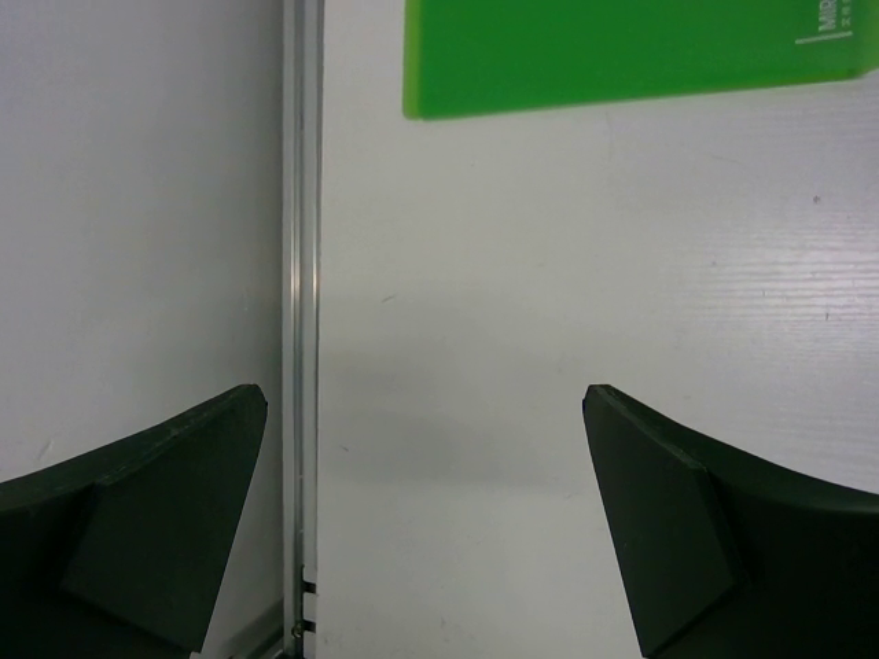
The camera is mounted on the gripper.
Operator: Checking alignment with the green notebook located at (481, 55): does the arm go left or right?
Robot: For the green notebook located at (481, 55), it's right.
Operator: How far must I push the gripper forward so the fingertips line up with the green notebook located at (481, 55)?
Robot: It's 24.5cm.
